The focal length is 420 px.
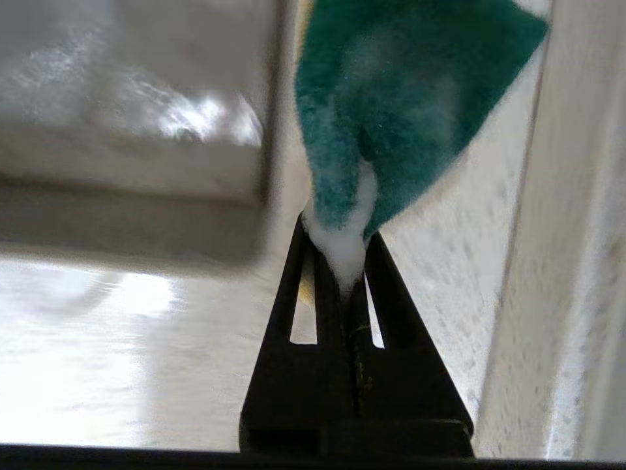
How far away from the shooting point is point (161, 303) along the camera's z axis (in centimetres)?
17.9

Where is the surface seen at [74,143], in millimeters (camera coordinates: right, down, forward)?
(-101, -39, 171)

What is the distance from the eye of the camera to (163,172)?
0.575 ft

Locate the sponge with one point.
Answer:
(403,111)

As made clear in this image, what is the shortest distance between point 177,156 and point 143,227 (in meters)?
0.034

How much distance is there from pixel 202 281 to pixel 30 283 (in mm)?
74

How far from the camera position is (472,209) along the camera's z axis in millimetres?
181

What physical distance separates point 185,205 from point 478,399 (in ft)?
0.508

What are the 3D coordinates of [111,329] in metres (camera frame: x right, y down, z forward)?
(-0.088, 0.041, 0.178)

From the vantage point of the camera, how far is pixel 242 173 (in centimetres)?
17.6

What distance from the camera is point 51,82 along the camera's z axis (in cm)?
16.6

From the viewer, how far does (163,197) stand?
17.8 centimetres

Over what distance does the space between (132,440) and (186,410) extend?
29mm

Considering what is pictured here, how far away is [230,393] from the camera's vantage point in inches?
7.33

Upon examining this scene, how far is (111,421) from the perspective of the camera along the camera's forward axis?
18.4 centimetres
